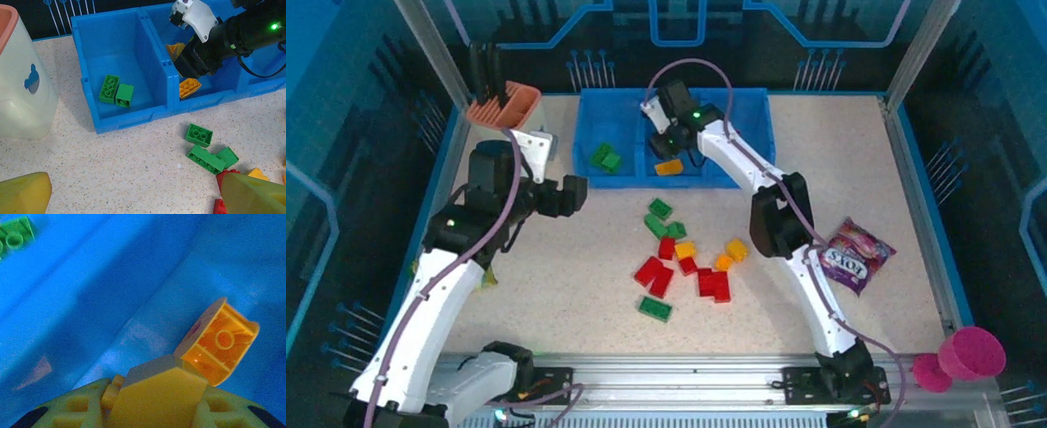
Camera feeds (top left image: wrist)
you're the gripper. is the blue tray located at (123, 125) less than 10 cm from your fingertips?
nope

